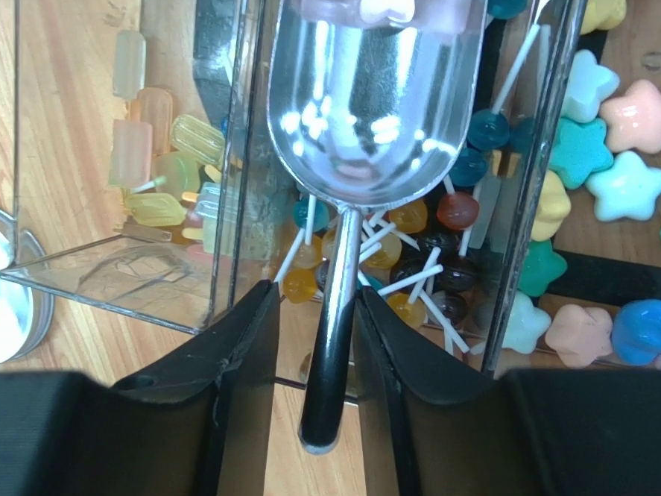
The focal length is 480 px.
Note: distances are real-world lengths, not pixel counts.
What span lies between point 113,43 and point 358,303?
16.6 cm

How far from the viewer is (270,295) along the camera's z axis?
0.433 ft

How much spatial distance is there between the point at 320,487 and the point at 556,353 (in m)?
0.127

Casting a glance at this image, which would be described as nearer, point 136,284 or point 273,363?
point 273,363

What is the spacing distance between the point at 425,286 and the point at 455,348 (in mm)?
25

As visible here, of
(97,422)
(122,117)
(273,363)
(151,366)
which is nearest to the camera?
(97,422)

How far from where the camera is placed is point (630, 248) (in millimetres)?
175

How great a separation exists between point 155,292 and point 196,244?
38 mm

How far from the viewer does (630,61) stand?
162 mm

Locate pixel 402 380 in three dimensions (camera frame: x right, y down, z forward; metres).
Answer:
(0.011, 0.021, 0.077)

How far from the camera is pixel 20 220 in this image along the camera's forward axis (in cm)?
23.6

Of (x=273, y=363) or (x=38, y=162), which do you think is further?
(x=38, y=162)

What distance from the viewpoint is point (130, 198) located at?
0.680 feet

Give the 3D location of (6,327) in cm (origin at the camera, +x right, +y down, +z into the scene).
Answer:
(-16.5, 4.1, 23.8)

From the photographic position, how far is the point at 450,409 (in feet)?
0.148

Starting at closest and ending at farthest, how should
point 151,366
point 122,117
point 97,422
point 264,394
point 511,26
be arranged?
point 97,422 → point 151,366 → point 264,394 → point 511,26 → point 122,117

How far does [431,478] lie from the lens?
2.31 inches

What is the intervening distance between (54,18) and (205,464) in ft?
0.731

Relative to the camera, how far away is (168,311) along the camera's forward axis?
15.6 cm

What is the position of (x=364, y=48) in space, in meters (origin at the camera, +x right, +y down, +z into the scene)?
(0.008, -0.046, 0.111)

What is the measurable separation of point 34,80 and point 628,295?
26.8cm

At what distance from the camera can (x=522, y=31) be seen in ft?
0.523
